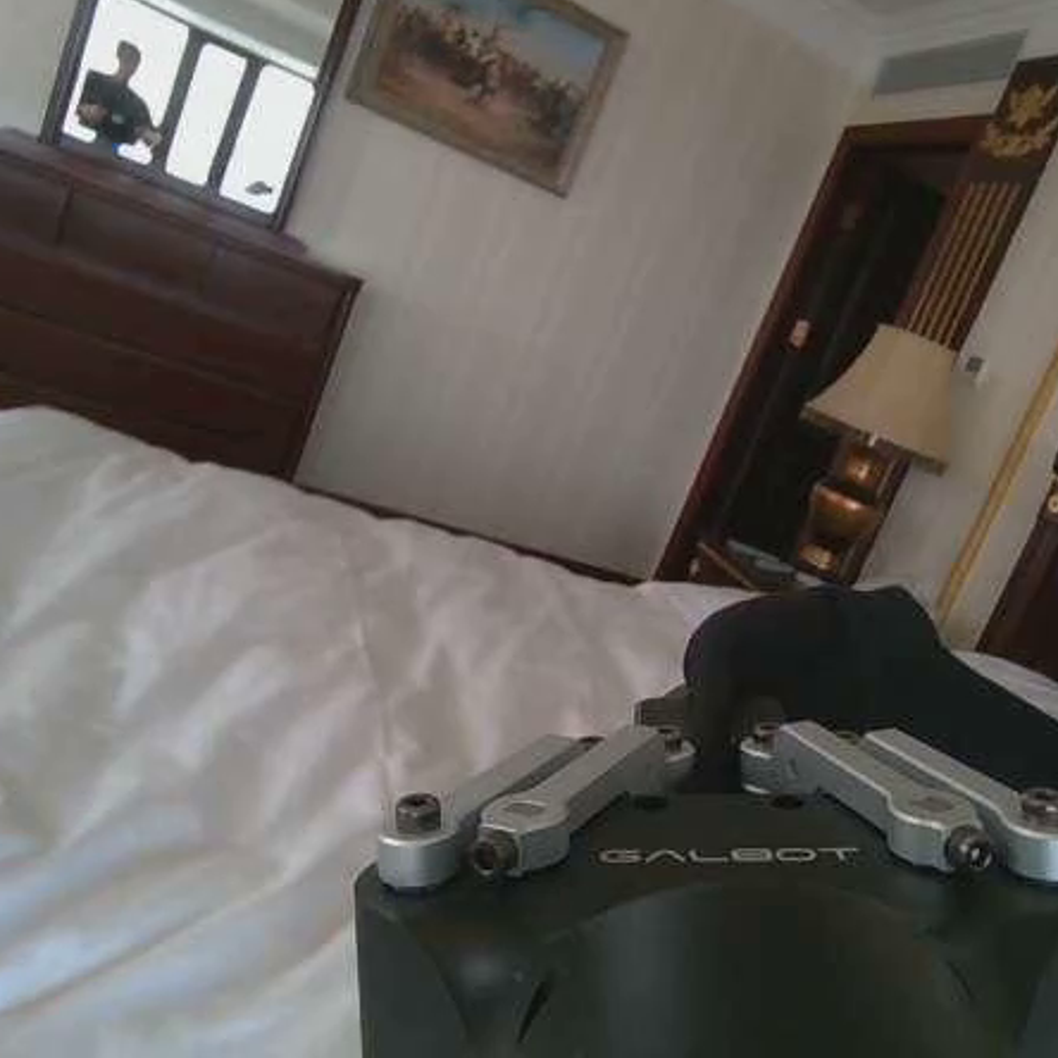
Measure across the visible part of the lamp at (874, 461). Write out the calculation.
True span ~ 58.8 cm
Edge pixels: (869, 539), (884, 325)
Apparent span = sqrt((884 - 869)**2 + (539 - 325)**2) = 215 px
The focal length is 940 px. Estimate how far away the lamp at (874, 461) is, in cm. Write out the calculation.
Distance = focal length * true span / apparent span = 940 * 58.8 / 215 = 257.1 cm
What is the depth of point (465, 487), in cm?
350.8
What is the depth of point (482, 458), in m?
3.497
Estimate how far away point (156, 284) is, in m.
2.510
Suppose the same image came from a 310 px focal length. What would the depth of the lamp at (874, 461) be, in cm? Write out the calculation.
Distance = focal length * true span / apparent span = 310 * 58.8 / 215 = 84.8 cm
